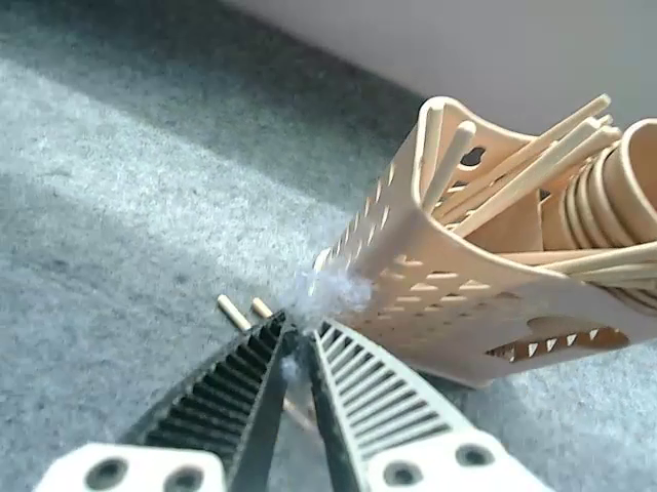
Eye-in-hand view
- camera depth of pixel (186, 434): 88 mm.
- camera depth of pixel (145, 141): 335 mm.
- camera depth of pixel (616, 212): 176 mm.
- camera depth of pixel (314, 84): 417 mm.
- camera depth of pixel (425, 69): 437 mm.
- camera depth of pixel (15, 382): 240 mm.
